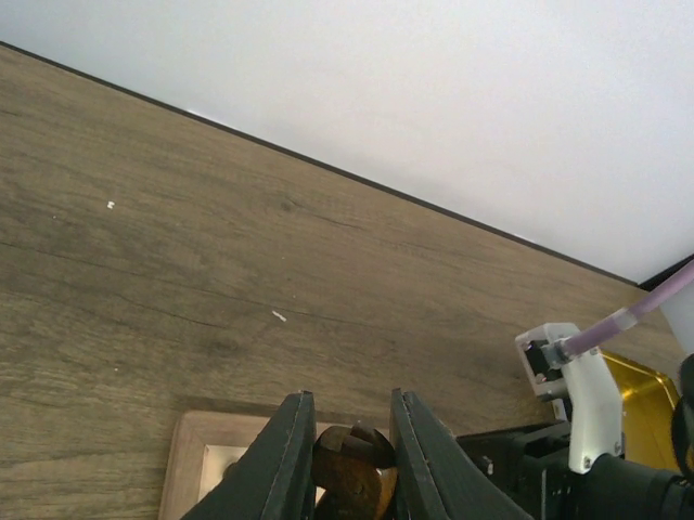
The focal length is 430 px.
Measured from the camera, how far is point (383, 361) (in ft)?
1.386

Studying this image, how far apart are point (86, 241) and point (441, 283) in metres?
0.385

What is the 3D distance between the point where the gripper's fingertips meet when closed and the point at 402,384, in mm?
336

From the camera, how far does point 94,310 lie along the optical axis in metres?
0.322

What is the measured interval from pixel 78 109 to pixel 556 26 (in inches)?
20.28

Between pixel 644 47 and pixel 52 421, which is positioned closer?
pixel 52 421

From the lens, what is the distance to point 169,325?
13.53 inches

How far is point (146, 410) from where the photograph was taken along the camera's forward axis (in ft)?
0.983

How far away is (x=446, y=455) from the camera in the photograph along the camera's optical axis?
6.5cm

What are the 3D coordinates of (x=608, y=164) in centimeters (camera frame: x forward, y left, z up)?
(61.2, -37.4, 14.5)

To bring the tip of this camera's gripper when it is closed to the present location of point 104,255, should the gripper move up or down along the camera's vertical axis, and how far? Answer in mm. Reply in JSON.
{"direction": "up", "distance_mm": 42}

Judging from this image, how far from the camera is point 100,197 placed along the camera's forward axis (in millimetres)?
382

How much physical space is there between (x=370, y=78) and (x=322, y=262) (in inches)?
9.00

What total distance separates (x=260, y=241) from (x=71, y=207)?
169 mm

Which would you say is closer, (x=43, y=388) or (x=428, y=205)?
(x=43, y=388)

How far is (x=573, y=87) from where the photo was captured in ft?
1.697

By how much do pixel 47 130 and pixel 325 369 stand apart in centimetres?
34.6

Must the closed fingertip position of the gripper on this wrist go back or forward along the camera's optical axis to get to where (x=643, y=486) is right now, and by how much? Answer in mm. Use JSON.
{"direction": "forward", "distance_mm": 103}

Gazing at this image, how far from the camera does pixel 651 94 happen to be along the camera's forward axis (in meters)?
0.529

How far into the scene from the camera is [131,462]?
0.277m

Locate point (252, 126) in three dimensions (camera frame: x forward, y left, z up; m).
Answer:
(0.546, 0.128, 0.177)

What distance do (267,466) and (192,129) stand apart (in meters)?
0.498

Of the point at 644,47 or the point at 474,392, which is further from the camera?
the point at 644,47

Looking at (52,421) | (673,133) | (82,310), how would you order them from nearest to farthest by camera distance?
(52,421)
(82,310)
(673,133)

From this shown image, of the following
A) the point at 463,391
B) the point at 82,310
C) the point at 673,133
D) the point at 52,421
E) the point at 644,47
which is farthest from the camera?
the point at 673,133

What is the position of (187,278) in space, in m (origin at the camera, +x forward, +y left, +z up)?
(0.375, 0.145, -0.014)

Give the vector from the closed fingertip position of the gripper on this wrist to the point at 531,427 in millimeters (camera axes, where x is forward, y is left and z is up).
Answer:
(169, -113, -68)
